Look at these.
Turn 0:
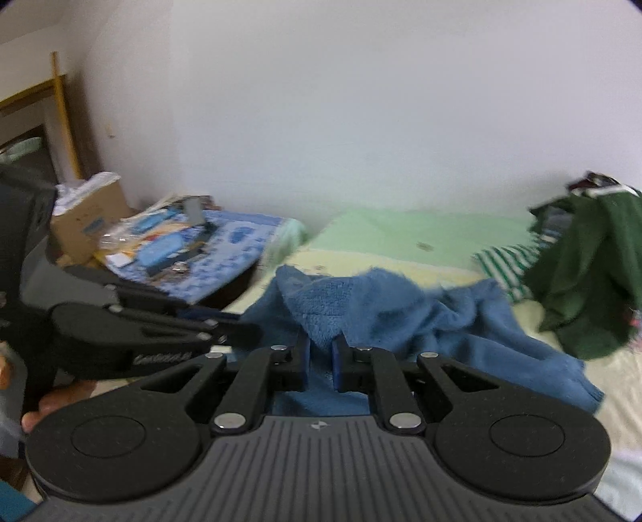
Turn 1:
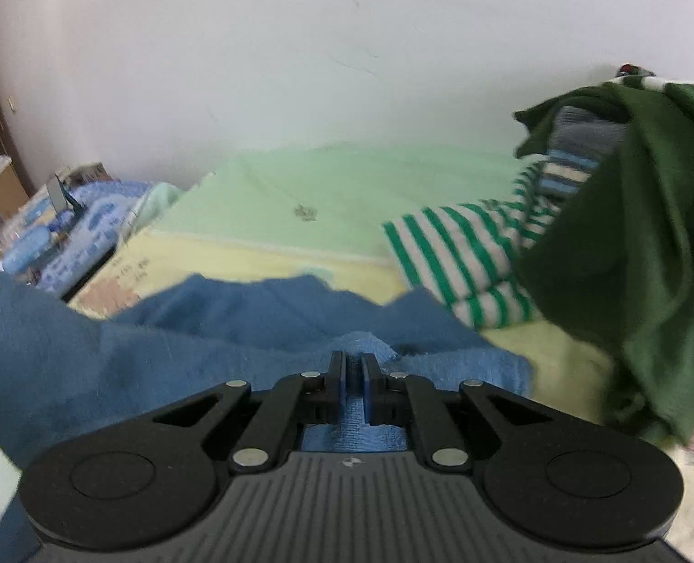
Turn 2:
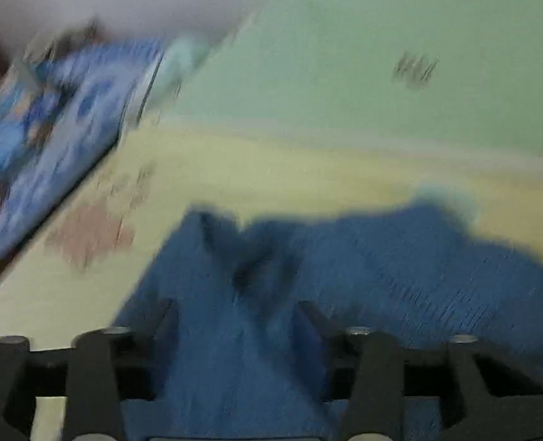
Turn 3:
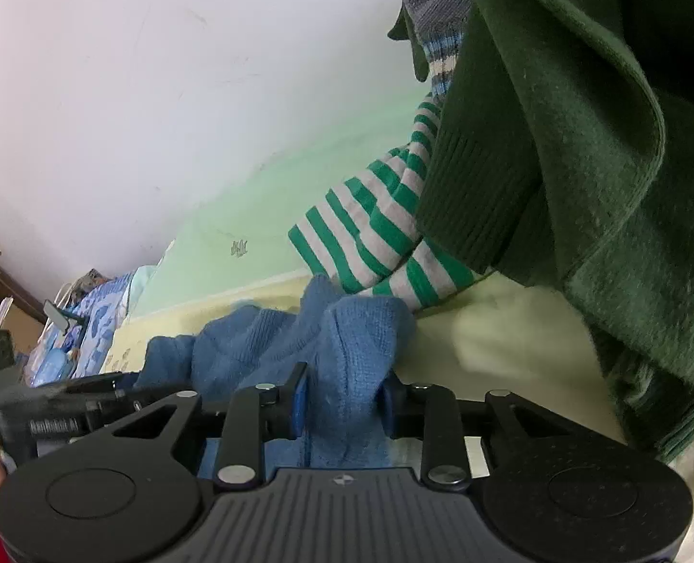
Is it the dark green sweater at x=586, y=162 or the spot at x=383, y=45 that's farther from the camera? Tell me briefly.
The spot at x=383, y=45 is the more distant one.

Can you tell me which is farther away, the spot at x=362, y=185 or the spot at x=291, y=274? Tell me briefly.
The spot at x=291, y=274 is the more distant one.

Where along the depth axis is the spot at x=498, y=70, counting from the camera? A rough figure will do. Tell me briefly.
11 cm, roughly.

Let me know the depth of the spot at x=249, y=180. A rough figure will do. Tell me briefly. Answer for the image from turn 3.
Around 46 cm.

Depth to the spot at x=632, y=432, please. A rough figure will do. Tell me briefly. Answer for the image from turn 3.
It's 8 cm away.

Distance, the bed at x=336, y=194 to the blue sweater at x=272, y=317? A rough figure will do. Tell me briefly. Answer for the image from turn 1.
roughly 19 cm

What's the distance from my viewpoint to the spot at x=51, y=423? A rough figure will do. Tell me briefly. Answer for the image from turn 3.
14 cm from the camera.

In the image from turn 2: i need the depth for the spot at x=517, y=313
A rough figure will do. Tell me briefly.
About 14 cm from the camera.

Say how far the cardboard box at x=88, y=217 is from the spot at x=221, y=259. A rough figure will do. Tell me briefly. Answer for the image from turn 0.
~76 cm

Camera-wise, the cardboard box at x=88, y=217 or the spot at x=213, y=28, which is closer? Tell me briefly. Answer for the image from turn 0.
Looks like the spot at x=213, y=28.

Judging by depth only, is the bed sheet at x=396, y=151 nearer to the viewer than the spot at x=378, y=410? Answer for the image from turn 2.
No

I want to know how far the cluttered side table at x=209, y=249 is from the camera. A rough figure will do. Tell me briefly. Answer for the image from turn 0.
77 cm, roughly.

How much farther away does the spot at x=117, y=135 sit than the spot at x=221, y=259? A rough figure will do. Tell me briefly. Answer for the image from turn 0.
Just about 58 cm.

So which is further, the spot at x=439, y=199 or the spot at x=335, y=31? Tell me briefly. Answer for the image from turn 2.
Probably the spot at x=335, y=31.

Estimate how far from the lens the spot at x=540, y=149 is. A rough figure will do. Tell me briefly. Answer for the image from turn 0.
Looks like 47 cm.

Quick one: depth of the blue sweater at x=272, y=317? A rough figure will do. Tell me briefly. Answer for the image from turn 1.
That's 26 cm.

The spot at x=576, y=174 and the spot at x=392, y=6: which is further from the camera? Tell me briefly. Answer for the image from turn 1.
The spot at x=392, y=6 lies farther out.

